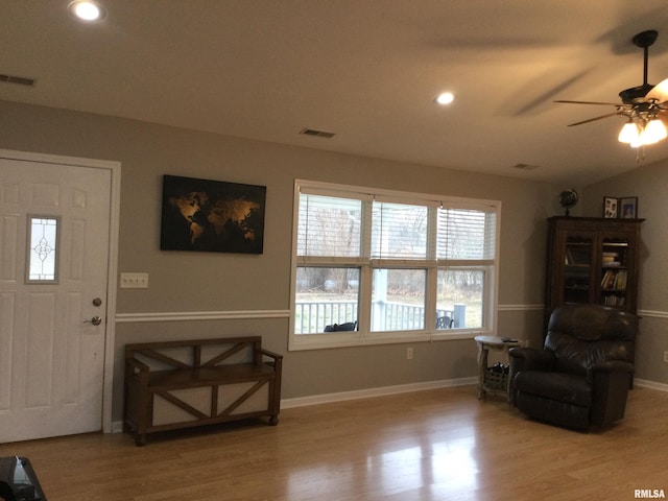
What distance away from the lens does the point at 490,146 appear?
15.9 feet

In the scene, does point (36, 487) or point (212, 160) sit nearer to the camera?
point (36, 487)

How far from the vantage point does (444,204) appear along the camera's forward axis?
536 cm

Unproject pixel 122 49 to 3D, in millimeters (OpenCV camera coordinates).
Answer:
(-1228, -1167, 2920)

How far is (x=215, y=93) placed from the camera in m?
3.49

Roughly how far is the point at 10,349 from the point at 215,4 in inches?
104

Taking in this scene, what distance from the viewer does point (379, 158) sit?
493cm

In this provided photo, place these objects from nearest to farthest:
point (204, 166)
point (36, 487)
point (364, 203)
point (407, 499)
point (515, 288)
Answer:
point (36, 487) → point (407, 499) → point (204, 166) → point (364, 203) → point (515, 288)

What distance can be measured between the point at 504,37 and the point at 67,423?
3.94m

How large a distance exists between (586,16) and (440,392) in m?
3.64

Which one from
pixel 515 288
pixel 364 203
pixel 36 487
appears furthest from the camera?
pixel 515 288

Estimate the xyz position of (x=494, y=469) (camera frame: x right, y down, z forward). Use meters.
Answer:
(1.05, 1.44, 3.30)

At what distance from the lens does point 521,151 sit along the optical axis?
5.06 meters

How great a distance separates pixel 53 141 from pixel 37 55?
0.74m

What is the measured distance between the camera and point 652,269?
5.74 metres

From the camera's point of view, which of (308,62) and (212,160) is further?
(212,160)

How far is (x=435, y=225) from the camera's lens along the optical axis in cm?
533

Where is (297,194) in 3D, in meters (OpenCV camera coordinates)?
(-0.32, -0.50, 4.49)

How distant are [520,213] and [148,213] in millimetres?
4149

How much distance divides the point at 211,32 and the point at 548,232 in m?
4.68

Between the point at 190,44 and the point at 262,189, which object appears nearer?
the point at 190,44

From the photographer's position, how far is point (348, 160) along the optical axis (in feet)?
15.6

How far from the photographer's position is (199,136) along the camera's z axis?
4039 millimetres
